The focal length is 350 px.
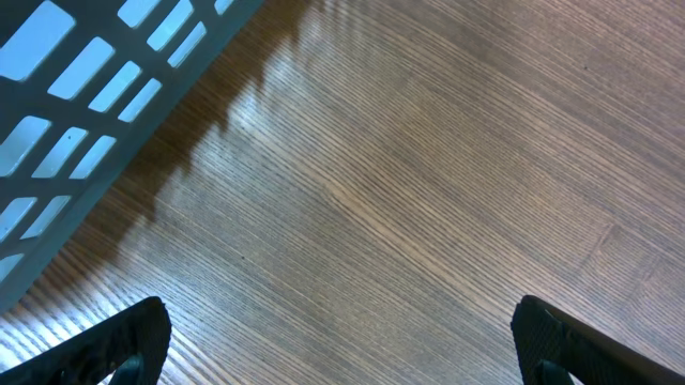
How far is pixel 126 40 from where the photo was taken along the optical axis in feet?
0.45

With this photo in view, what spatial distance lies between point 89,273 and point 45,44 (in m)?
0.16

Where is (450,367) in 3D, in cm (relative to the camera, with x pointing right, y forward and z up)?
(6.6, 21.6, -10.9)

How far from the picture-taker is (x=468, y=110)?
9.00 inches

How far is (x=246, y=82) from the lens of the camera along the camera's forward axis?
9.00 inches

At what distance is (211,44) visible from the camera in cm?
20.2

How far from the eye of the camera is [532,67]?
0.758 ft

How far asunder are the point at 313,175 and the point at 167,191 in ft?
0.31

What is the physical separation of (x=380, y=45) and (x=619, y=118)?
0.545 feet

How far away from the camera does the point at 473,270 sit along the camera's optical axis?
0.724 feet

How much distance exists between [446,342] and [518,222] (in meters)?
0.09

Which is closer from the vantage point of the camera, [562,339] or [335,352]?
[562,339]

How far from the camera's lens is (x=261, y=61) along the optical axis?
0.23m

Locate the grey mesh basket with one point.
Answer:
[64, 96]

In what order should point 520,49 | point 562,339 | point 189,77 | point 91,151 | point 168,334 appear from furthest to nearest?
point 520,49 > point 189,77 > point 91,151 > point 168,334 > point 562,339

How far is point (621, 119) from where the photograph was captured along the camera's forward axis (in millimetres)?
229

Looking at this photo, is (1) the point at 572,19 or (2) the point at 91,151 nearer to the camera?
(2) the point at 91,151

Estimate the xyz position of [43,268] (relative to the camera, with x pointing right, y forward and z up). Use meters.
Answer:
(-0.192, 0.219, -0.048)
